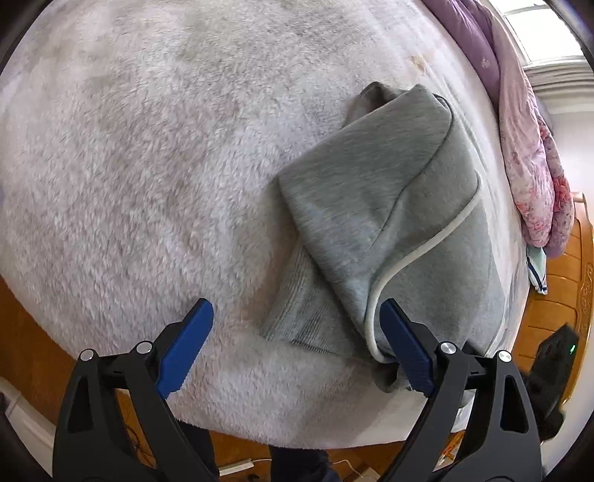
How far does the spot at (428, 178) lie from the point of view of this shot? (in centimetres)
14.2 centimetres
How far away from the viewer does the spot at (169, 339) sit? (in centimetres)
7.3 centimetres
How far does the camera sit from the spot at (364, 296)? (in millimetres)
136 millimetres
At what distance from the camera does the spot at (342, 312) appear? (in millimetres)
143 millimetres
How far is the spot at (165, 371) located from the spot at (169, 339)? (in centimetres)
1.6 centimetres
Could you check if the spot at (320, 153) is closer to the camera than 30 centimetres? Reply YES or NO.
YES
